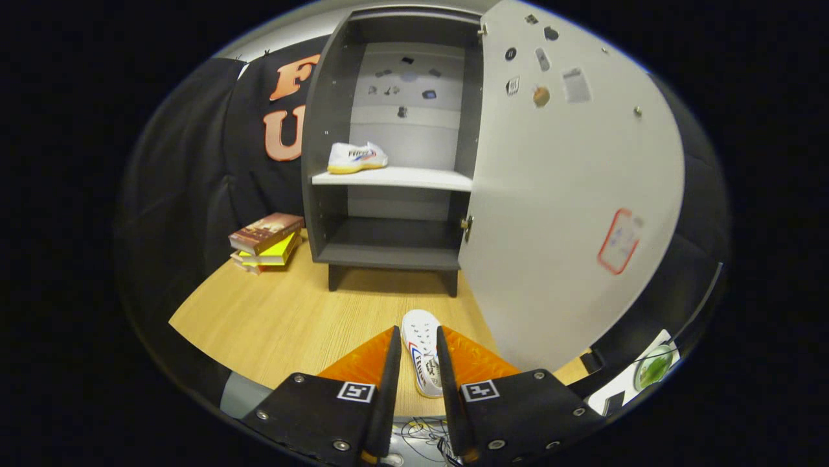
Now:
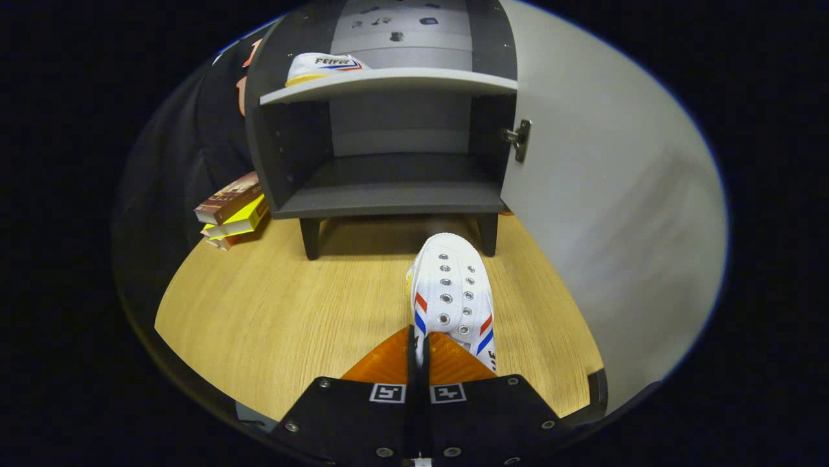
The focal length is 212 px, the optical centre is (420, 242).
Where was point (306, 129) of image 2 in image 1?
[334, 198]
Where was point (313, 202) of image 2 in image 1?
[339, 255]
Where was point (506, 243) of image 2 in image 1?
[463, 290]
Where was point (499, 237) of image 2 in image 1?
[459, 284]
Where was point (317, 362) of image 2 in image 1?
[335, 353]
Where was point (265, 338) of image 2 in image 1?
[297, 338]
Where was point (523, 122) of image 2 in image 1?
[470, 217]
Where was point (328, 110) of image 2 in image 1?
hidden
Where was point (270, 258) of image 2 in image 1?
[298, 286]
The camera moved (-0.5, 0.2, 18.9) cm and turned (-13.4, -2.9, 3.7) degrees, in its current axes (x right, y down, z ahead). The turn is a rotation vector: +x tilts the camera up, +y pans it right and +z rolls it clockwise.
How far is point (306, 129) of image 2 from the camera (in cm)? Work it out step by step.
Same point in image 1: (334, 198)
Lens distortion: too large to triangulate
Estimated depth ≈ 29.3 cm
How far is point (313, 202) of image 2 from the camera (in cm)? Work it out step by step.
Same point in image 1: (339, 255)
Lens distortion: too large to triangulate
Estimated depth ≈ 26.8 cm
